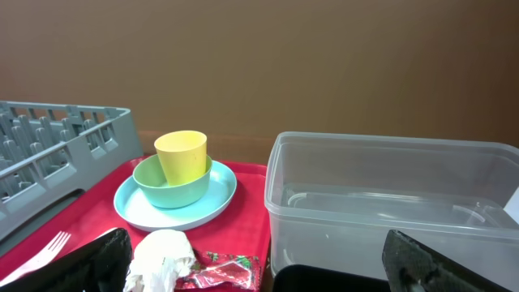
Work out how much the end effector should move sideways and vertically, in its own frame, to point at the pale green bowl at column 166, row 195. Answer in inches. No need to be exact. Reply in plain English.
It's 5 inches to the left and 6 inches down in the gripper's frame.
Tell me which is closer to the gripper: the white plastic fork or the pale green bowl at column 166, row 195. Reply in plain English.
closer: the pale green bowl
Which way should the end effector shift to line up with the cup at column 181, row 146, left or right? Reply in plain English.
Left, as far as I can tell.
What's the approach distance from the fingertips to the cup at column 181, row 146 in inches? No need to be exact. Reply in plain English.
Approx. 11 inches.
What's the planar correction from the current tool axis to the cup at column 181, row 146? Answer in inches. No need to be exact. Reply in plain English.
The alignment correction needed for the cup at column 181, row 146 in gripper coordinates is 5 inches to the left and 4 inches down.
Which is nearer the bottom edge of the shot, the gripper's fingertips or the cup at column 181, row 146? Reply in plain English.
The gripper's fingertips are nearer the bottom of the shot than the cup at column 181, row 146.
